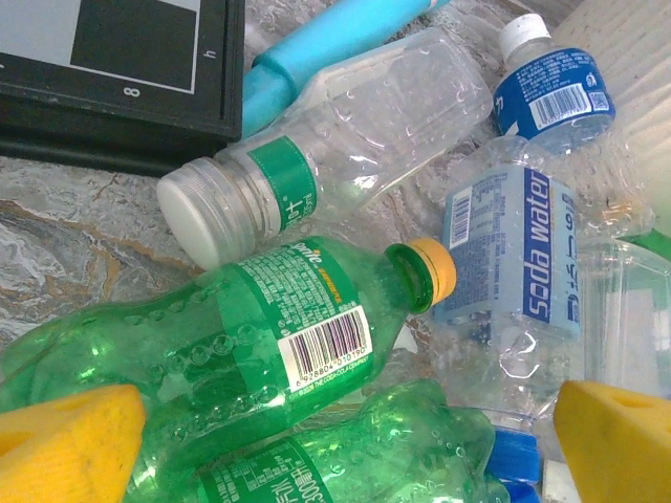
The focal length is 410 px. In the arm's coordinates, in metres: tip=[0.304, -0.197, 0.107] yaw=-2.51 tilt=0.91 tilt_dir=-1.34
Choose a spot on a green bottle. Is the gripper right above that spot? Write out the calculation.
Green bottle: pixel (236, 355)
Going straight down, the gripper lands at: (295, 408)
Gap right in the image ≈ -0.019 m
Gap up in the image ≈ 0.014 m
Image right, in the arm's axes = (cos(yaw), sin(yaw)) = (cos(-2.51), sin(-2.51)) = (-0.807, -0.590)
Image up, in the arm's axes = (-sin(yaw), cos(yaw)) = (0.590, -0.807)
Move = gap right · image right + gap up · image up = -0.019 · (-0.807, -0.590) + 0.014 · (0.590, -0.807) = (0.024, 0.000) m
New position = tip + move = (0.304, -0.197) + (0.024, 0.000) = (0.328, -0.197) m
Length of the move = √(0.024² + 0.000²) = 0.024 m
Lined up (within 0.02 m)? 0.024 ≥ 0.02, so no
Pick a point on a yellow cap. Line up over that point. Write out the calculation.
Yellow cap: pixel (436, 257)
Going straight down, the gripper lands at: (295, 408)
Gap right in the image ≈ 0.063 m
Gap up in the image ≈ 0.061 m
Image right, in the arm's axes = (cos(yaw), sin(yaw)) = (cos(-2.51), sin(-2.51)) = (-0.807, -0.590)
Image up, in the arm's axes = (-sin(yaw), cos(yaw)) = (0.590, -0.807)
Move = gap right · image right + gap up · image up = 0.063 · (-0.807, -0.590) + 0.061 · (0.590, -0.807) = (-0.015, -0.086) m
New position = tip + move = (0.304, -0.197) + (-0.015, -0.086) = (0.289, -0.283) m
Length of the move = √((-0.015)² + (-0.086)²) = 0.087 m
Lined up to begin with (within 0.02 m)? 0.087 ≥ 0.02, so no
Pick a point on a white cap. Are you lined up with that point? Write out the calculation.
White cap: pixel (525, 28)
Going straight down, the gripper lands at: (295, 408)
Gap right in the image ≈ 0.148 m
Gap up in the image ≈ 0.231 m
Image right, in the arm's axes = (cos(yaw), sin(yaw)) = (cos(-2.51), sin(-2.51)) = (-0.807, -0.590)
Image up, in the arm's axes = (-sin(yaw), cos(yaw)) = (0.590, -0.807)
Move = gap right · image right + gap up · image up = 0.148 · (-0.807, -0.590) + 0.231 · (0.590, -0.807) = (0.017, -0.274) m
New position = tip + move = (0.304, -0.197) + (0.017, -0.274) = (0.321, -0.471) m
Length of the move = √(0.017² + (-0.274)²) = 0.275 m
Lined up (within 0.02 m)? 0.275 ≥ 0.02, so no
